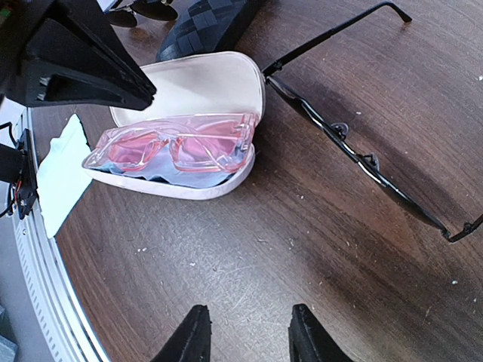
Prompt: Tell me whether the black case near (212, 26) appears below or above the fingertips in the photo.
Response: above

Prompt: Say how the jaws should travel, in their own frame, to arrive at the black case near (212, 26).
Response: 30 millimeters to the left / 131 millimeters up / 166 millimeters forward

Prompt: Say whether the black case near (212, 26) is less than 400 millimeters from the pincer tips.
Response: yes

